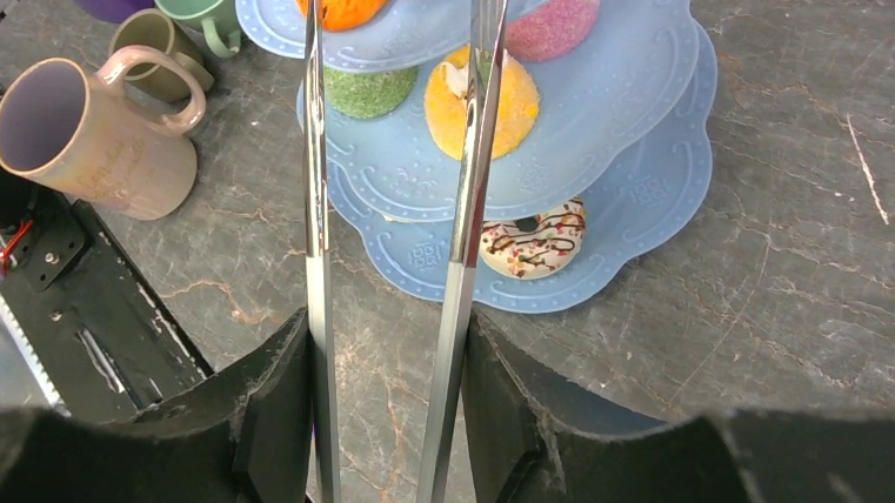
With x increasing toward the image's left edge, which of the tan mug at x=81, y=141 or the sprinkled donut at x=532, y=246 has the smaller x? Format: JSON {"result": "the sprinkled donut"}
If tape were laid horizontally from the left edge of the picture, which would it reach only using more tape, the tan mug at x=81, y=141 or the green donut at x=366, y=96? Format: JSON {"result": "the green donut"}
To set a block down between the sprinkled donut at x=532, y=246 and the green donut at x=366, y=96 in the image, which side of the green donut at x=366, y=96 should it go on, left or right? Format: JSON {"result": "right"}
